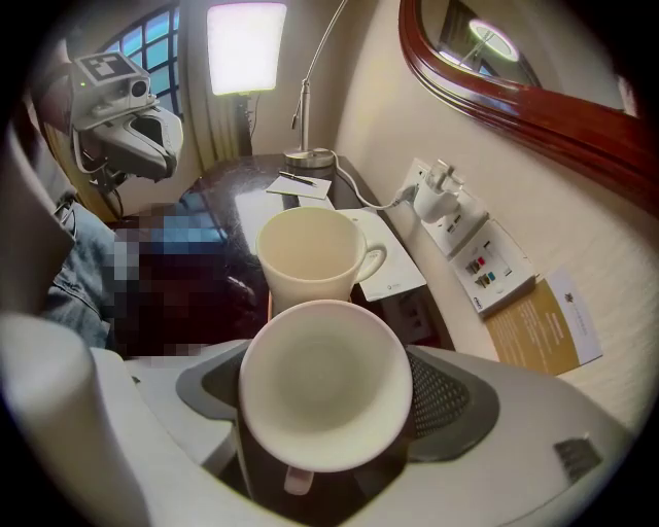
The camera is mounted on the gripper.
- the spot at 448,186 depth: 15.0 cm
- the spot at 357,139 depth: 49.5 cm
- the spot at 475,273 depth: 16.2 cm
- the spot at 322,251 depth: 15.5 cm
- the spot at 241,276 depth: 20.3 cm
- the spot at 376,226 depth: 30.7 cm
